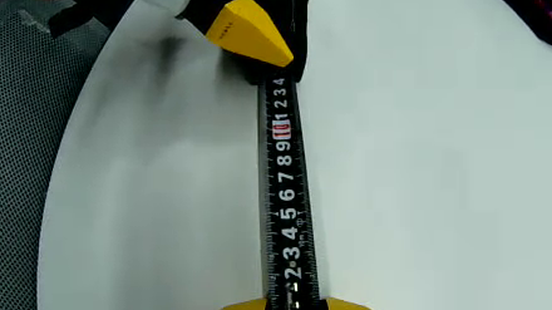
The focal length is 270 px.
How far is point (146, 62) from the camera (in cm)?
19.9
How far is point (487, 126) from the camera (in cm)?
16.7
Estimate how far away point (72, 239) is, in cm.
13.4
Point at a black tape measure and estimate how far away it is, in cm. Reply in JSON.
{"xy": [291, 274], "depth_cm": 11.1}
